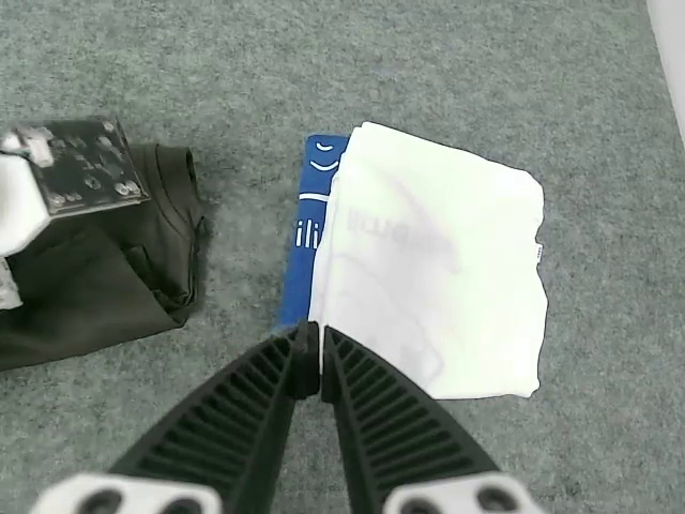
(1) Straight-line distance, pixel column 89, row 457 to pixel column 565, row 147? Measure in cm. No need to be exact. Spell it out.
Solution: forty-three centimetres
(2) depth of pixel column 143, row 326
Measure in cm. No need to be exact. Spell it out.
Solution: thirty centimetres
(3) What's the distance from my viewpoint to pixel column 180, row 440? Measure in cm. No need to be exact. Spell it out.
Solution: nine centimetres
